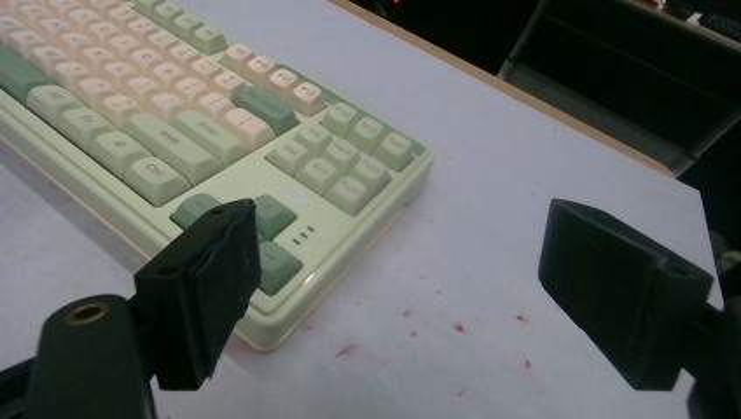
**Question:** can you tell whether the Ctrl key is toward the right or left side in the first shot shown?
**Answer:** left

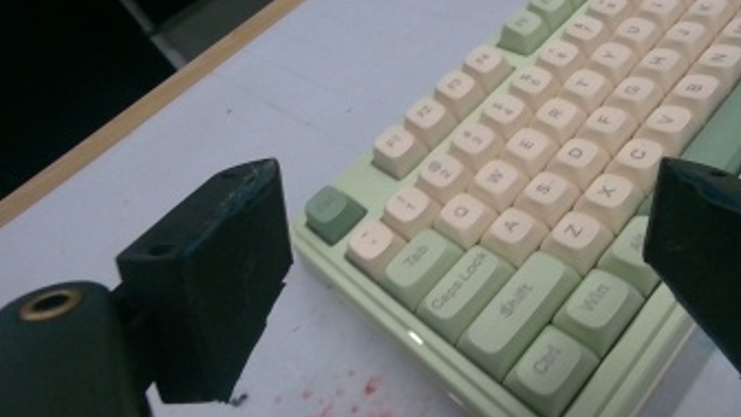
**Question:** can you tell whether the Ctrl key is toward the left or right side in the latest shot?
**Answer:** right

